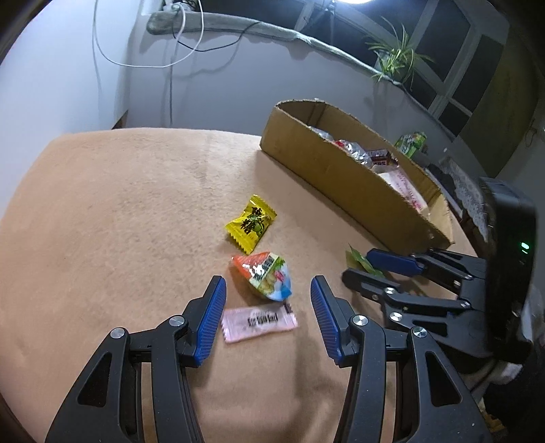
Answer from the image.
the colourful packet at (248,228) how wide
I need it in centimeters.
2.3 centimeters
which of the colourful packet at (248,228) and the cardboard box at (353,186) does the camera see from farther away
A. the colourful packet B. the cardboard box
B
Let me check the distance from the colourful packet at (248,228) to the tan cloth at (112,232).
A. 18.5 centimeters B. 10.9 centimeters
B
